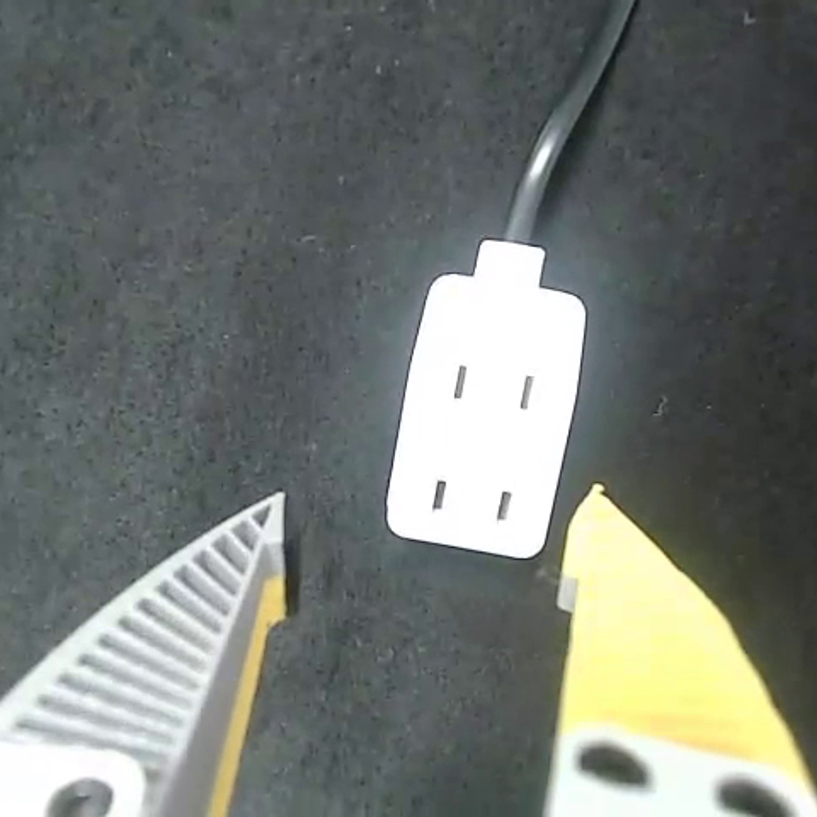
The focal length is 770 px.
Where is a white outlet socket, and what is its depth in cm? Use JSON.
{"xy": [487, 417], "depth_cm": 13.6}
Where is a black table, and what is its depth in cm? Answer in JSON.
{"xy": [63, 256], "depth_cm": 15.4}
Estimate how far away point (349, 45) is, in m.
0.148
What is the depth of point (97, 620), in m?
0.095
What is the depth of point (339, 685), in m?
0.164
